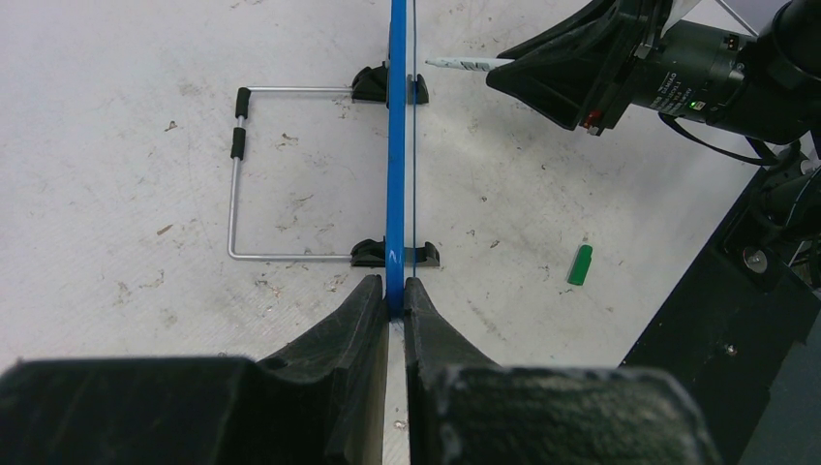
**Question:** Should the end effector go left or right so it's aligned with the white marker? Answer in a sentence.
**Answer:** With respect to the fingers, the white marker is located on the right.

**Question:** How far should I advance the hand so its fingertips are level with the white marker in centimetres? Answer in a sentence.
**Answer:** Along where the gripper points, the separation between its tips and the white marker is 24.5 centimetres.

